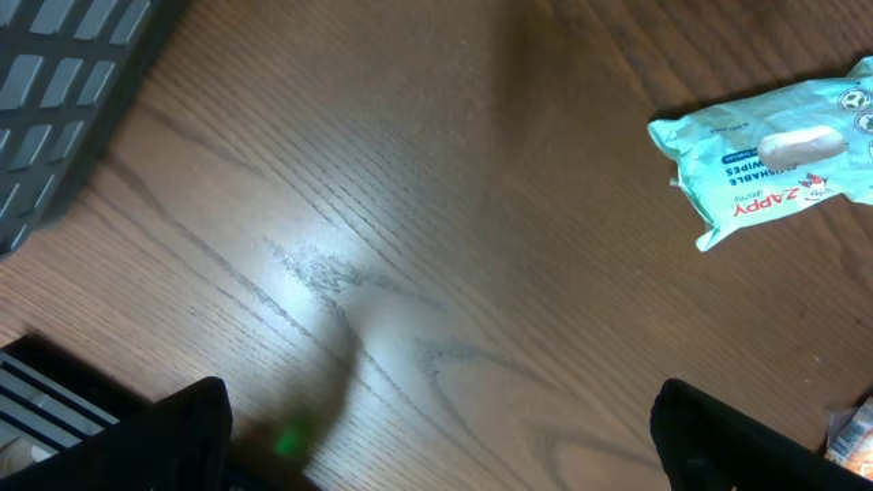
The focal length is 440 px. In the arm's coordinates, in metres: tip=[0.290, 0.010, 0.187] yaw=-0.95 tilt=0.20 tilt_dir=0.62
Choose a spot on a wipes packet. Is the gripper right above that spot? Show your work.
Wipes packet: at (795, 123)
Where the gripper would land: (438, 221)
Error right in the image: about 0.194 m
Error up in the image: about 0.064 m
Image right, in the arm's axes = (cos(yaw), sin(yaw)) = (cos(-0.95), sin(-0.95)) = (0.582, -0.813)
Image up, in the arm's axes = (-sin(yaw), cos(yaw)) = (0.813, 0.582)
Move = error right * image right + error up * image up = 0.194 * (0.582, -0.813) + 0.064 * (0.813, 0.582) = (0.165, -0.120) m
Target = tip + move = (0.290, 0.010) + (0.165, -0.120) = (0.455, -0.110) m
Length of the move = sqrt(0.165^2 + (-0.120)^2) = 0.204 m
Lined up (within 0.02 m)? 0.204 >= 0.02, so no
